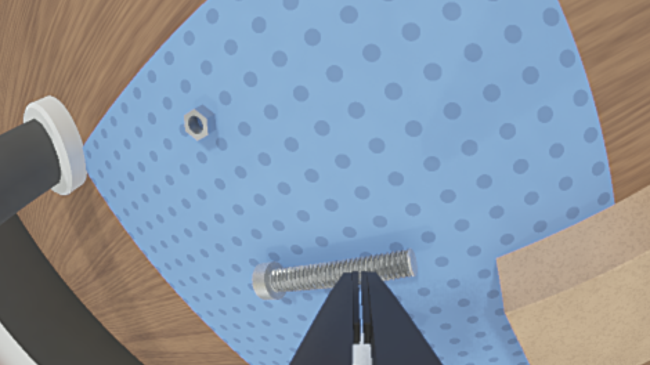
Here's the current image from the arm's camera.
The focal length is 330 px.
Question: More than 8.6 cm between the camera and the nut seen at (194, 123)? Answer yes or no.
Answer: yes

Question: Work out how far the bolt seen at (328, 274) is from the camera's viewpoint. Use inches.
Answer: about 7.2 in

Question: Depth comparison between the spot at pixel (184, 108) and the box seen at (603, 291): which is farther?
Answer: the spot at pixel (184, 108)

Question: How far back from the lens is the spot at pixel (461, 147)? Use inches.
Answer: about 5.6 in

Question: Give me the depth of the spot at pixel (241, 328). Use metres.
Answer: about 0.276 m

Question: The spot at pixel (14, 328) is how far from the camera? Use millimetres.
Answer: about 335 mm

